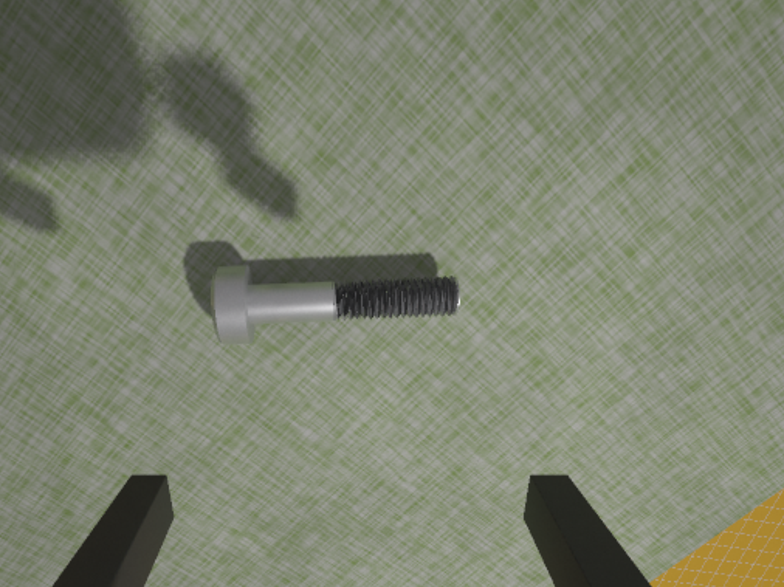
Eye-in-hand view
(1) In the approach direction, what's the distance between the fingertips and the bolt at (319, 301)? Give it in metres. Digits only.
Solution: 0.094
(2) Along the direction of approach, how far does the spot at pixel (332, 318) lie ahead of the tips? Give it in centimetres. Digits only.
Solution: 9.6
